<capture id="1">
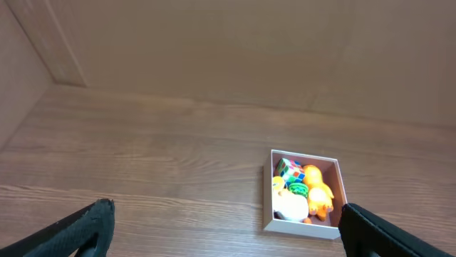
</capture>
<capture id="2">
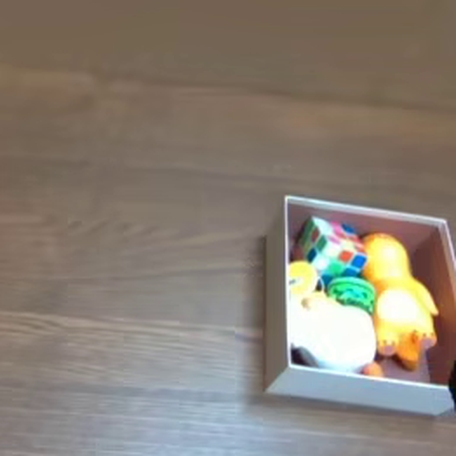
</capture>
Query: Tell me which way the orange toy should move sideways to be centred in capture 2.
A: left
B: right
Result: A
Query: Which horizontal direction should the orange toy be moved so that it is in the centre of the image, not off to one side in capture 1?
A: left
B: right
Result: A
